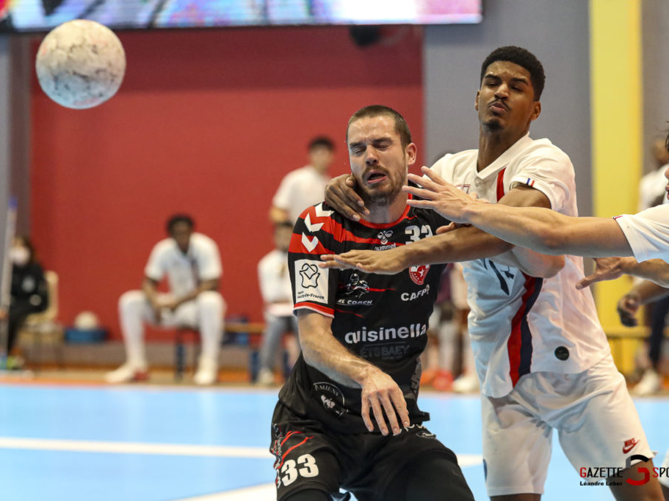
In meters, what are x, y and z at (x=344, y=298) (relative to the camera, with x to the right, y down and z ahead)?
(0.04, 0.19, 7.03)

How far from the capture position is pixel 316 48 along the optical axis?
2558 cm

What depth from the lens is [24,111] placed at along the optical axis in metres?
27.0

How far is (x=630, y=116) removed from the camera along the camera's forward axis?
21.2 m

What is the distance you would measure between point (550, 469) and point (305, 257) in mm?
5708

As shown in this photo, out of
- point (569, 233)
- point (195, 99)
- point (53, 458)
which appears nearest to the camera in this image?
point (569, 233)

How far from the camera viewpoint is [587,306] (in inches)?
294

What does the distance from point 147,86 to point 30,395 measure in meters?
8.39

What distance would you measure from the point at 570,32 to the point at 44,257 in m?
9.59

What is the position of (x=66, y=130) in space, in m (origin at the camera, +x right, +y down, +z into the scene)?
(-4.03, -1.81, 27.20)

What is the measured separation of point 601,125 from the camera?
839 inches

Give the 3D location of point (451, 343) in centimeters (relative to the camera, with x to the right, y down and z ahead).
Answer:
(129, 103, 1993)

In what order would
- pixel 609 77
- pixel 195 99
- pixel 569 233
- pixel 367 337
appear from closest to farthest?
pixel 569 233, pixel 367 337, pixel 609 77, pixel 195 99

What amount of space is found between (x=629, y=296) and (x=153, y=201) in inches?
749

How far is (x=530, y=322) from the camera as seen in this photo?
7.25 metres

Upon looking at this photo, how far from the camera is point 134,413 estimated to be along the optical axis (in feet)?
55.3

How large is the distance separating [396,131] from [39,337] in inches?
708

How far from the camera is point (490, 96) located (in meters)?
7.13

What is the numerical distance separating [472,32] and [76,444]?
9966mm

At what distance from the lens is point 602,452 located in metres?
6.99

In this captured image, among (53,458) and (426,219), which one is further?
(53,458)

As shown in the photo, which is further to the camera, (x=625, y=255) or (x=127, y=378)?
(x=127, y=378)

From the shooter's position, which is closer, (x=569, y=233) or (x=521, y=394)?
(x=569, y=233)
